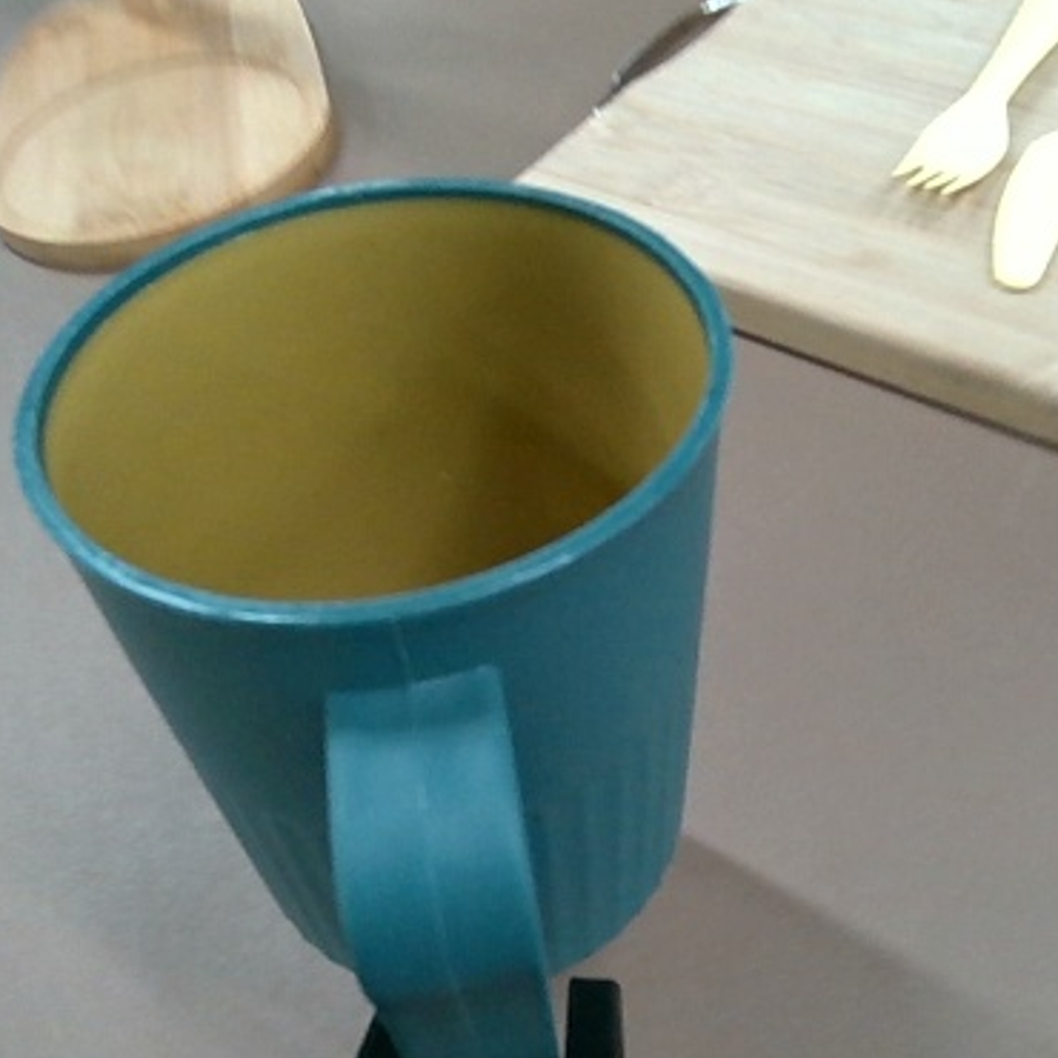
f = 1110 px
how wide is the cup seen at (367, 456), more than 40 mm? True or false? true
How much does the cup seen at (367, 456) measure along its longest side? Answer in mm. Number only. 107
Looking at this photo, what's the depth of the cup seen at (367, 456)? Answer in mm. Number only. 170
